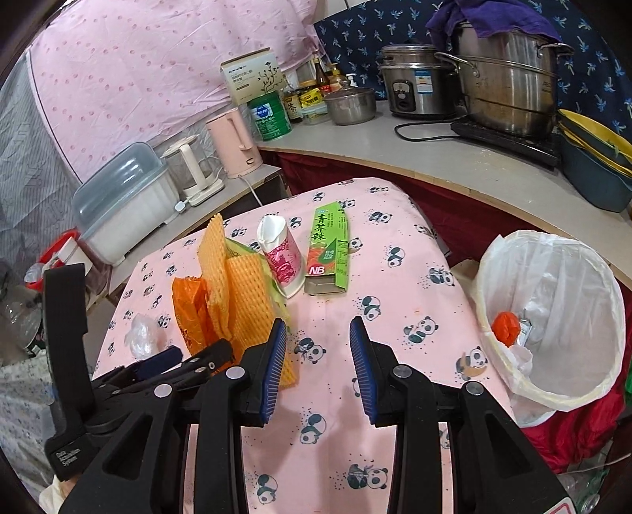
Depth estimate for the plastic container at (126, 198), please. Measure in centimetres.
57.2
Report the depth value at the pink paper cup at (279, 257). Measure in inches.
11.3
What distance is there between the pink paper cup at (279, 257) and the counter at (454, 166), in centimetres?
37.1
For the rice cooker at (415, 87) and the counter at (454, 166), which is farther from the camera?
rice cooker
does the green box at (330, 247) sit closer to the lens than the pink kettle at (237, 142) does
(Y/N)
Y
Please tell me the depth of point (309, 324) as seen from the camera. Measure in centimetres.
28.3
